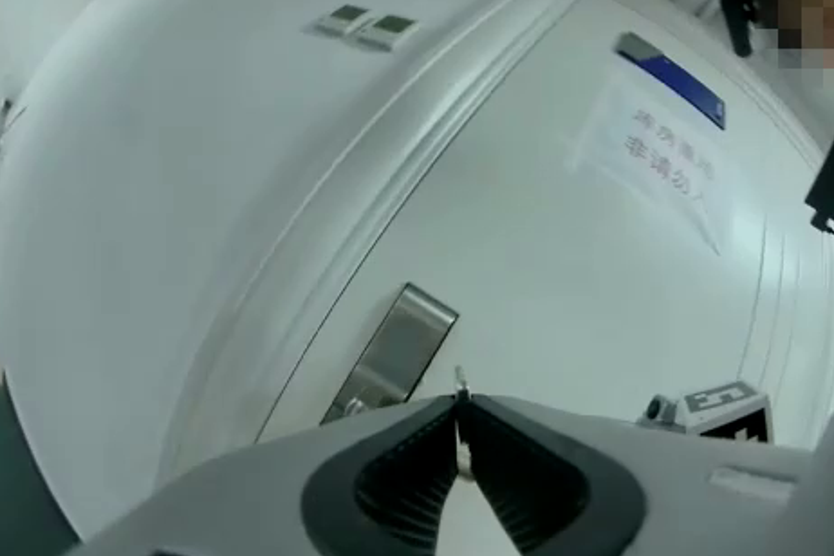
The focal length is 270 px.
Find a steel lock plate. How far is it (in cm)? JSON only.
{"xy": [394, 351], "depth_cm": 27.8}
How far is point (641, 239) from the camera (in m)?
0.327
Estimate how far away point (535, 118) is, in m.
0.357
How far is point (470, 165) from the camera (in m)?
0.337
